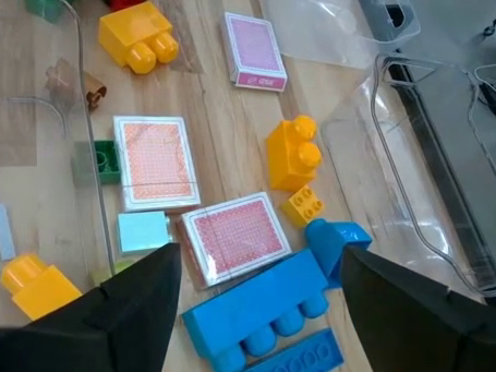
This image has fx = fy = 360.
### If the yellow brick at pixel (302, 207) and the small green plastic building brick at pixel (106, 152) were both pushed rightward across the camera's view, which of the yellow brick at pixel (302, 207) or the small green plastic building brick at pixel (106, 152) would be in the lead?
The yellow brick

### If something is placed just left of the yellow brick at pixel (302, 207) in the picture, is it on the side of the yellow brick at pixel (302, 207) that faces the small green plastic building brick at pixel (106, 152)?
Yes

